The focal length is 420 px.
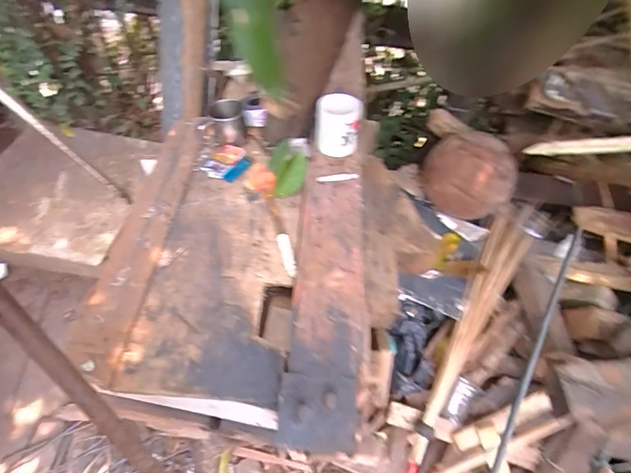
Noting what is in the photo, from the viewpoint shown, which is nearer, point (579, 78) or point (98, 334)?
point (98, 334)

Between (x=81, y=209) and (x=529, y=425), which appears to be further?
(x=81, y=209)

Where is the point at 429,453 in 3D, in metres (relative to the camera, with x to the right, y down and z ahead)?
(0.278, 0.528, 1.011)

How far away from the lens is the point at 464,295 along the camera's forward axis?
3.303 ft

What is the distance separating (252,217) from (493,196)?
0.597 metres

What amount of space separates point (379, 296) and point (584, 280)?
65.9cm

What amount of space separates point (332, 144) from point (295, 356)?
0.424m

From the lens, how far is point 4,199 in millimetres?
1468

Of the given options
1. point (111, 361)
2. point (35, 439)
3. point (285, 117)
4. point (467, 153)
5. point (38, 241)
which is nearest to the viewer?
point (111, 361)

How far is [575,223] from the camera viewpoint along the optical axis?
1.023m

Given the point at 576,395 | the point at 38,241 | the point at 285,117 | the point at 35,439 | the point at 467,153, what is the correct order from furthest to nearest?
the point at 38,241
the point at 35,439
the point at 467,153
the point at 285,117
the point at 576,395

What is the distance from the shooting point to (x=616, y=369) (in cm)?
72.5

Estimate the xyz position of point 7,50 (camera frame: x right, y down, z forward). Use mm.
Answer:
(-1097, -663, 1477)

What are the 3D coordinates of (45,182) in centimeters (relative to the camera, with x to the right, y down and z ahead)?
(-99.3, -19.8, 152.5)

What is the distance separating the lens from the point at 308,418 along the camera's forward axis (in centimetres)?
50.5

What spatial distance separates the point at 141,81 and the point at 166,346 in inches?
71.56

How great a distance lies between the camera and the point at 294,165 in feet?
2.806

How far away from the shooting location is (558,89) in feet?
3.205

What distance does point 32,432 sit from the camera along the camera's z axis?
123.2cm

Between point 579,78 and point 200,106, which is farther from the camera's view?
point 200,106

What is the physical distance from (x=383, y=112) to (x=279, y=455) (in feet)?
3.935

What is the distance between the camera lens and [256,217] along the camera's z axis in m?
0.793

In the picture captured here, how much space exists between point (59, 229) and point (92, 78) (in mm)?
713
